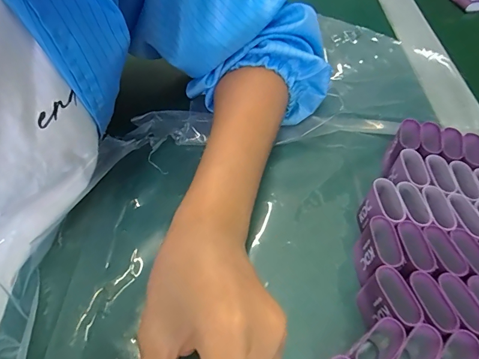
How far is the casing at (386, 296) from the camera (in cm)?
23.0
